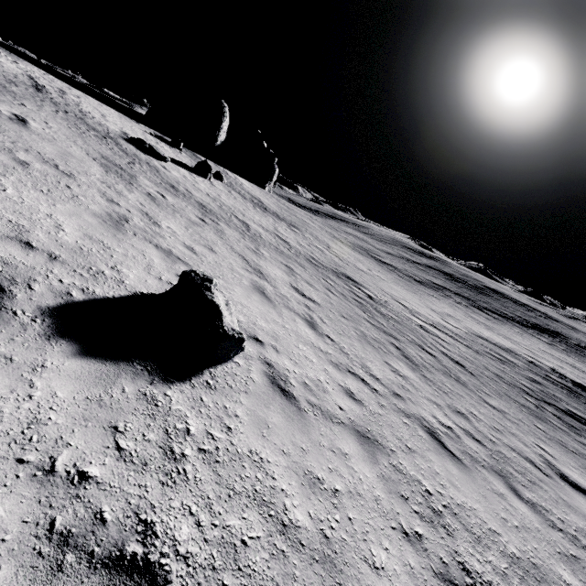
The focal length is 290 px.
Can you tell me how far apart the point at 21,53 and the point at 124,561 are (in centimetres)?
3312

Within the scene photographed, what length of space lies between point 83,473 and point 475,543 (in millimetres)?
5411

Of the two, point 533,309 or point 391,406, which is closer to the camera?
point 391,406

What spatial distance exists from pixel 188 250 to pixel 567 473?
42.4 ft

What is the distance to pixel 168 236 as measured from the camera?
8.31 meters

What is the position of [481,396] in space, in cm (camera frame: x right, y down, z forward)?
(716, 396, 1116)

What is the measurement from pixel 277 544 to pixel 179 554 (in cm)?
98

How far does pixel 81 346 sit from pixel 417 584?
480 centimetres

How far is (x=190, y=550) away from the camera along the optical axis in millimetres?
2439

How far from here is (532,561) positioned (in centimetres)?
474

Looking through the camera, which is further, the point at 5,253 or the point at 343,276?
the point at 343,276

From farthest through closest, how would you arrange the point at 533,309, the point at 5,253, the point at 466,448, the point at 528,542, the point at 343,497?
the point at 533,309 → the point at 466,448 → the point at 528,542 → the point at 5,253 → the point at 343,497

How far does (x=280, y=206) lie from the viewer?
39.2 m

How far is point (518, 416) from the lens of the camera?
447 inches

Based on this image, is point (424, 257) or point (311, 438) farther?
point (424, 257)

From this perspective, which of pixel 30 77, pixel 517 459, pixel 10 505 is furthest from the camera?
pixel 30 77

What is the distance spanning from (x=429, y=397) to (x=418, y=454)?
3.33m

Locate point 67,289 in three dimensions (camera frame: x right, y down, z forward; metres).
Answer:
(-3.27, -0.05, 4.25)

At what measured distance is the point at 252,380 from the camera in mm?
4855

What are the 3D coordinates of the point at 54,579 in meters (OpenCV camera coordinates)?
(-1.56, 1.87, 1.91)

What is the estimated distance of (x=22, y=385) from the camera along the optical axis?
2.80 metres

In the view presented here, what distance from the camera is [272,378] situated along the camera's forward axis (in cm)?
522

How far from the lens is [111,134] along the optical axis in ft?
52.7
